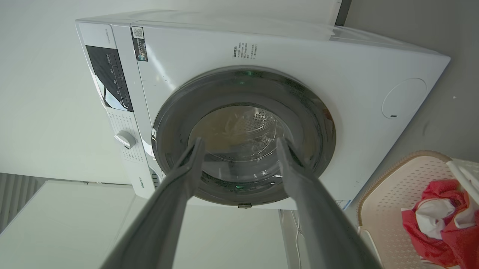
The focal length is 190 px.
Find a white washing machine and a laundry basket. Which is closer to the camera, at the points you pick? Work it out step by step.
White washing machine: at (240, 80), depth ≈ 37.2 cm
Laundry basket: at (393, 194), depth ≈ 46.5 cm
Compare the depths: 37.2 < 46.5
Closer to the camera: white washing machine
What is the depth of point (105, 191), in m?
1.616
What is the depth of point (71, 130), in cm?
129.2
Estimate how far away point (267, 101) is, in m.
0.419
